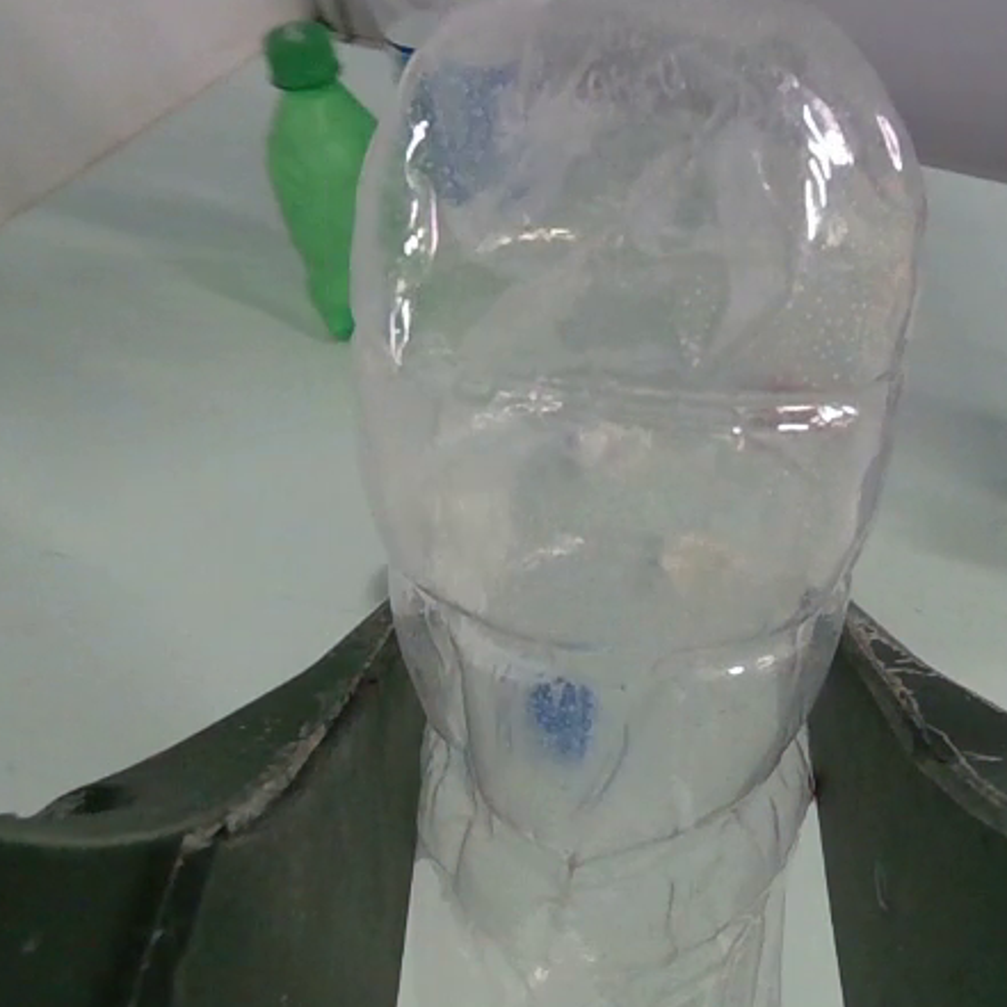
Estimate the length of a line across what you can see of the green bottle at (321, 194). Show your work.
True span ≈ 15.1 cm
Opposite edges: (318, 23), (324, 322)
Apparent span = √((324 - 318)² + (322 - 23)²) = 299 px
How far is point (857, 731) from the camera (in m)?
0.112
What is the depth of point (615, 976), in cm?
10.9
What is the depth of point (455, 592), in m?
0.093
